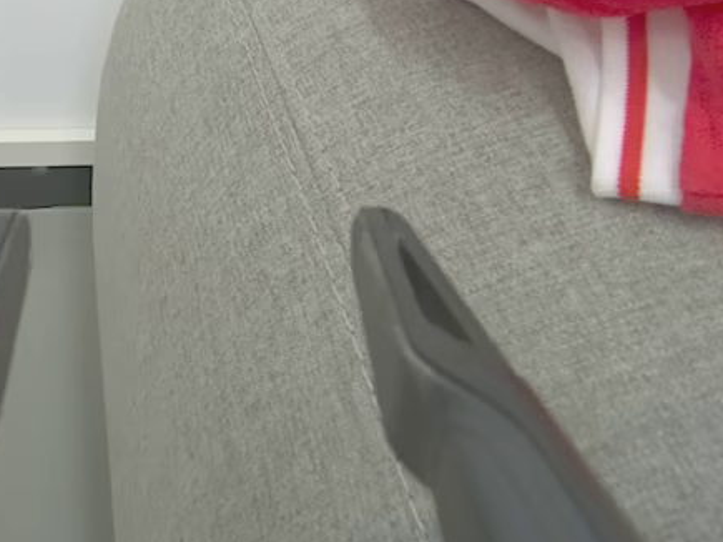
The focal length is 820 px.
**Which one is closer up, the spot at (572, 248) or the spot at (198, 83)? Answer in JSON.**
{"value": "spot at (572, 248)"}

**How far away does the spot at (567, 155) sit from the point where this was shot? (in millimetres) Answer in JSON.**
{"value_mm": 166}

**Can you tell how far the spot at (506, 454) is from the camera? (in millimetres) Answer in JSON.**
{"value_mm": 76}

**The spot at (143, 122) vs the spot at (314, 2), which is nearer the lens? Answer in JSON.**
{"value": "spot at (314, 2)"}

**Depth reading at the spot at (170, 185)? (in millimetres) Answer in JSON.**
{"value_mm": 223}

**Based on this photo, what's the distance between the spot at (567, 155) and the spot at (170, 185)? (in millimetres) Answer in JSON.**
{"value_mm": 110}

